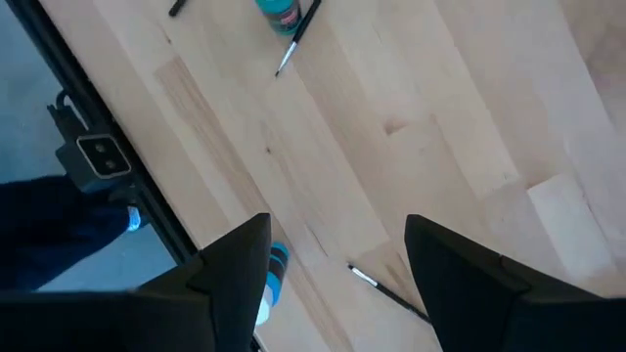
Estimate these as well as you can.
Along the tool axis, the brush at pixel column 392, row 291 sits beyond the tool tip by 17.8 centimeters.
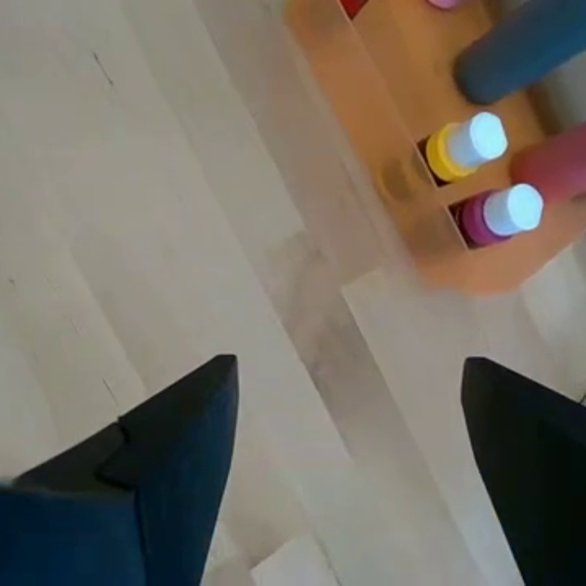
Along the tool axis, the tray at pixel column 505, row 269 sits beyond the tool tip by 26.4 centimeters.
